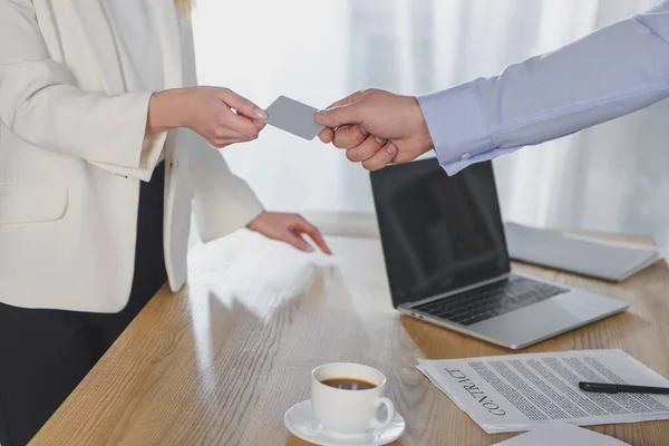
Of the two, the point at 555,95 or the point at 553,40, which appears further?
the point at 553,40

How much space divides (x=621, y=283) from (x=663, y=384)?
1.62 feet

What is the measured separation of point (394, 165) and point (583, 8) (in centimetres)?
94

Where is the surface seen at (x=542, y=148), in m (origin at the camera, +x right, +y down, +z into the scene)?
(0.54, -0.19, 2.26)

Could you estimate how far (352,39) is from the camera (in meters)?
2.27

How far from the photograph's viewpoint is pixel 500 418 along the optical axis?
1046mm

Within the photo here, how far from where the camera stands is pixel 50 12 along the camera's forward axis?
135cm

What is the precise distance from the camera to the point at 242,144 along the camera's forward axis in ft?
7.70

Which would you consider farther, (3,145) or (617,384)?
(3,145)

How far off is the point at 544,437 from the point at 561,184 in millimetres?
1371

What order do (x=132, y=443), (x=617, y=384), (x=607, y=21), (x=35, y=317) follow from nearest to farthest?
(x=132, y=443)
(x=617, y=384)
(x=35, y=317)
(x=607, y=21)

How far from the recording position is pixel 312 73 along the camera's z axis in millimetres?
2297

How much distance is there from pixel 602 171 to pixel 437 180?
88 cm

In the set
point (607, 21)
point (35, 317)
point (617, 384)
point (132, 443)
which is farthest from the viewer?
point (607, 21)

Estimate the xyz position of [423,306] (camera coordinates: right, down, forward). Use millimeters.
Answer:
(146, 137, 1434)

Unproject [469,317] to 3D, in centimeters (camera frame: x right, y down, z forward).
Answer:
(22, 15, 138)

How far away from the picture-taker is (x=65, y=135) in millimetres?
1296

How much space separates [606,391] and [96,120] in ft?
2.68

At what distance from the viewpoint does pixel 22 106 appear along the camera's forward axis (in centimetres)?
131

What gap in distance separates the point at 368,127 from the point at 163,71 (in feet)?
1.28

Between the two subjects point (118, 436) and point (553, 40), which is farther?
point (553, 40)

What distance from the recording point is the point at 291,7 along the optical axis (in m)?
2.26

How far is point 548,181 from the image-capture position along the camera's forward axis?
2.28m
